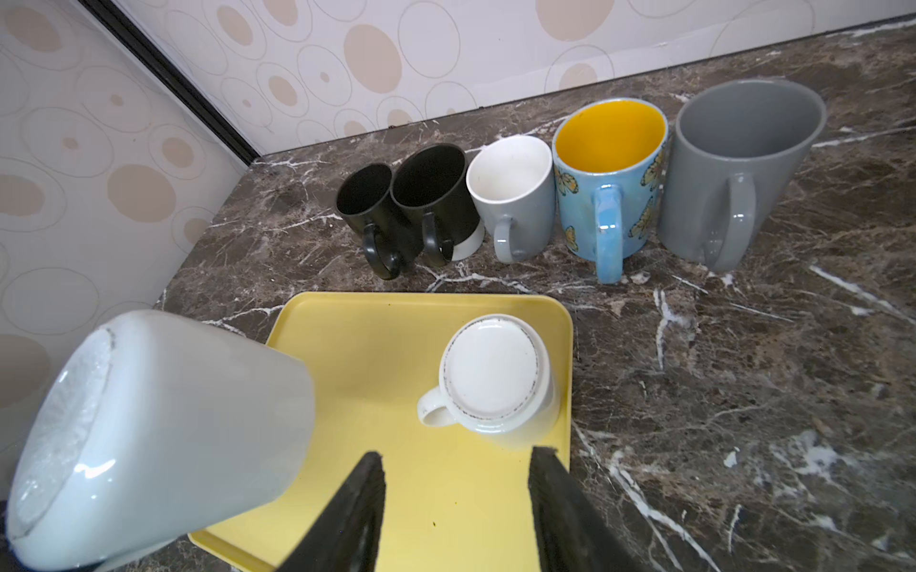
**Judged from the camera's view, is the sentence 'the handle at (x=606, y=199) is not on the gripper's right' true or false?**
False.

**For the handle to stay on its side of the gripper but get farther away, must it move left or right in the camera's view?**
Right.

**Which direction, left or right, is a sideways-moving arm going if it passes over the small white cup at (x=494, y=394) before the wide grey cup at (x=749, y=127)?**
Right.

**After applying np.flipud to the image, which would appear lower, the wide grey cup at (x=749, y=127) or the small white cup at (x=494, y=394)?**
The wide grey cup.

**With pixel columns counted from the left edge, is the centre column minus the wide grey cup at (x=749, y=127)'s column positive or negative?**
Negative.

